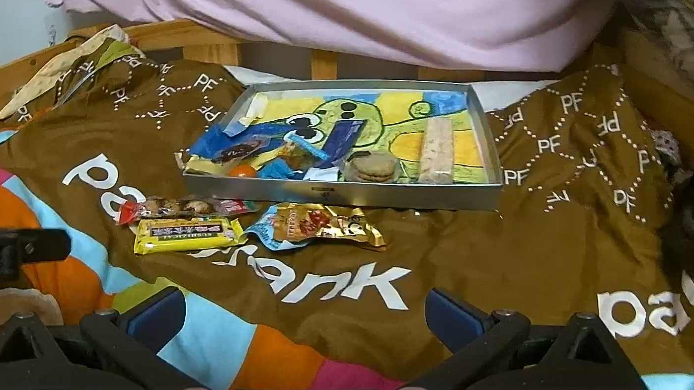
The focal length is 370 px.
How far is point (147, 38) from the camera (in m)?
0.665
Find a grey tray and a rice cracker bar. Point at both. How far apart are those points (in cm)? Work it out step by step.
Grey tray: pixel (335, 193), depth ≈ 37.4 cm
Rice cracker bar: pixel (437, 141), depth ≈ 39.5 cm
Difference across the image ≈ 13.2 cm
Depth difference = 39.5 - 37.4 = 2.1 cm
Distance = √(difference across the image² + depth difference²) = √(13.2² + 2.1²) = 13.4 cm
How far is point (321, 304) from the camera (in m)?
0.260
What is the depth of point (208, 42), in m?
0.643
